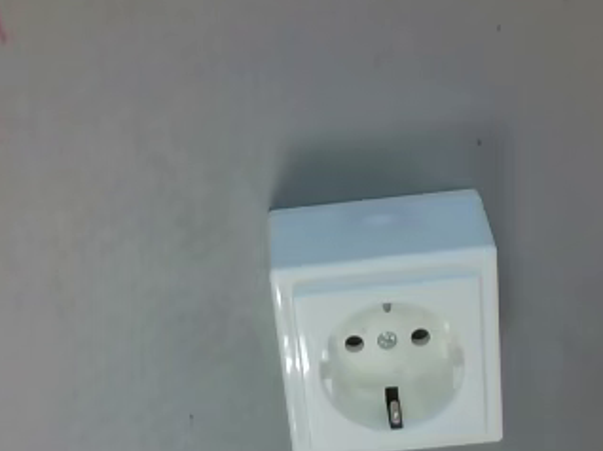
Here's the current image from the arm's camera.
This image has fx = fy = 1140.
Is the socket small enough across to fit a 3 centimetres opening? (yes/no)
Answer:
no
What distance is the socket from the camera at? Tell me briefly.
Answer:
30.5 centimetres, roughly.
